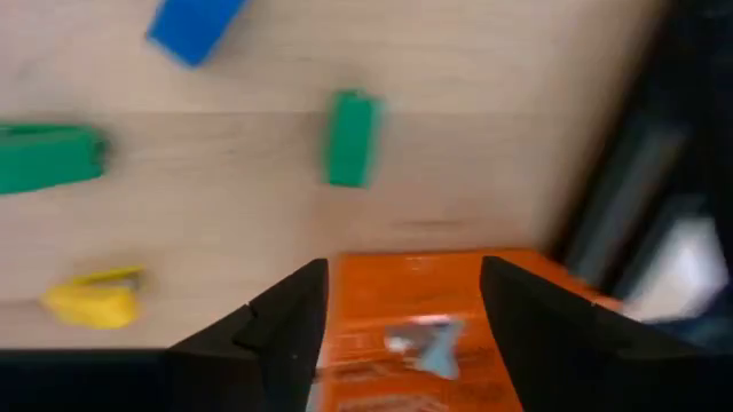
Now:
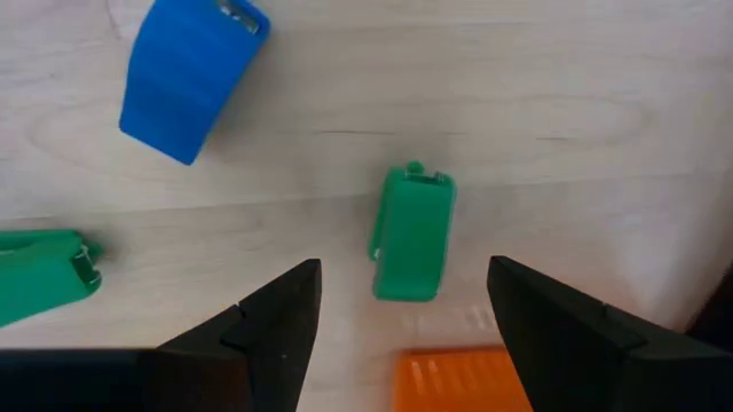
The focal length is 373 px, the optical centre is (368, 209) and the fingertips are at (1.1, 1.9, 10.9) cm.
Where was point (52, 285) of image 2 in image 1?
[66, 166]
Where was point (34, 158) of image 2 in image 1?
[62, 60]
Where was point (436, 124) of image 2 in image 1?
[366, 60]
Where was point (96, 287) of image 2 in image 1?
[101, 172]
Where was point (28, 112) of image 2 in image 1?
[66, 21]
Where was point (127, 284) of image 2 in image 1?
[127, 175]
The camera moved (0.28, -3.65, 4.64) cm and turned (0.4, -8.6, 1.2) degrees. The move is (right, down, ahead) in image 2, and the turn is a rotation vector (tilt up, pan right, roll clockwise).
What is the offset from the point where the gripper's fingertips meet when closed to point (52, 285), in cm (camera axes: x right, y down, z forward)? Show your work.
Match in image 1: (66, 166)
Lens distortion: small
Without the rotation = (66, 166) rotated by (-0.4, 8.6, -1.2) degrees = (149, 178)
Disparity in y = 178 - 285 = -107 px
Pixels from centre = 178 - 209 = -31 px
Depth = (focal length * move down - pixels from centre * move ahead) / disparity = (373 * (-3.65) - (-31) * 4.64) / (-107) = (-1361.45 - (-143.84)) / (-107) = -1217.61 / (-107) = 11.4 cm
Right of the camera ≈ -9.8 cm
Down from the camera ≈ 2.4 cm
From the fingertips = (right, down, depth) - fingertips = (-9.8, 2.4, 11.4) - (1.1, 1.9, 10.9) = (-10.9, 0.5, 0.5) cm
Is that point where the fingertips would close? no
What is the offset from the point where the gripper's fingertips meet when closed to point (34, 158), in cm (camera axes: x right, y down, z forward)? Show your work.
Match in image 1: (62, 60)
Lens distortion: small
Without the rotation = (62, 60) rotated by (-0.4, 8.6, -1.2) degrees = (144, 83)
Disparity in x = 144 - 34 = 110 px
Pixels from centre = 144 - 368 = -224 px
Depth = (focal length * move right - pixels from centre * move ahead) / disparity = (373 * 0.28 - (-224) * 4.64) / 110 = (104.44 - (-1039.36)) / 110 = 1143.8 / 110 = 10.4 cm
Right of the camera = (x - centre x) * depth / focal length = (34 - 368) * 10.4 / 373 = -9.3 cm
Down from the camera = (y - centre y) * depth / focal length = (158 - 209) * 10.4 / 373 = -1.4 cm
From the fingertips = (right, down, depth) - fingertips = (-9.3, -1.4, 10.4) - (1.1, 1.9, 10.9) = (-10.4, -3.3, -0.5) cm
Is that point where the fingertips would close? no
